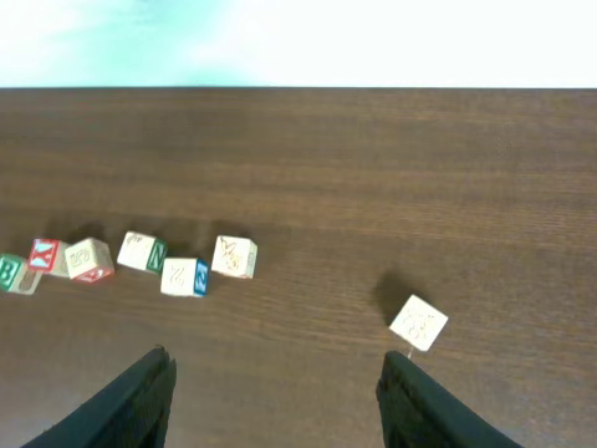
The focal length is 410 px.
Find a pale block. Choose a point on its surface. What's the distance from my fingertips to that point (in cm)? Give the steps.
Where the fingertips would meet: at (272, 370), depth ≈ 9.5 cm
Pale block: at (419, 322), depth ≈ 30.0 cm
Ahead = object depth - fingertip depth = 30.0 - 9.5 = 20.5 cm
Right of the fingertips ≈ 10.9 cm
Down from the fingertips ≈ 4.0 cm
Distance = √(ahead² + right² + down²) = √(20.5² + 10.9² + 4.0²) = 23.6 cm
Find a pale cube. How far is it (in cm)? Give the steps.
Position in the image: (234, 249)
Edge pixels: (232, 275), (237, 238)
Size in pixels = √((237 - 232)² + (275 - 238)²) = 37 px
True size ≈ 3.2 cm
Depth = focal length · true size / size in pixels = 410 · 3.2 / 37 = 35.5 cm
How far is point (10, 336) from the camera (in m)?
0.401
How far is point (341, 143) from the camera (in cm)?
38.8
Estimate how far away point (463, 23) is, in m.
0.306
